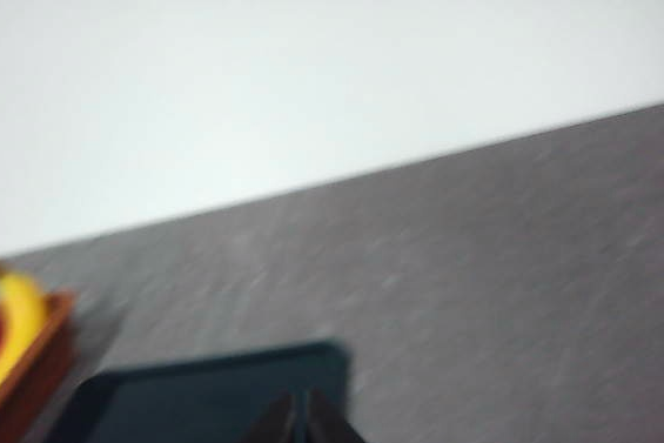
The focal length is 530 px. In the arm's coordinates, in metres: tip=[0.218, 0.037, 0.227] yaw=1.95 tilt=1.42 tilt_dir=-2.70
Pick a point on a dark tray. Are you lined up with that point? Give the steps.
Dark tray: at (195, 430)
Spot straight below the gripper: below the picture
Gap right in the picture ~ -0.155 m
Gap up in the picture ~ 0.207 m
Picture right, in the arm's axes = (cos(yaw), sin(yaw)) = (cos(1.95), sin(1.95)) = (-0.370, 0.929)
Picture up, in the arm's axes = (-sin(yaw), cos(yaw)) = (-0.929, -0.370)
Move = gap right * picture right + gap up * picture up = -0.155 * (-0.370, 0.929) + 0.207 * (-0.929, -0.370) = (-0.135, -0.221) m
Goal = tip + move = (0.218, 0.037) + (-0.135, -0.221) = (0.083, -0.184) m
Distance to move = sqrt((-0.135)**2 + (-0.221)**2) = 0.259 m
Lined up (within 0.02 m)? 0.259 >= 0.02, so no
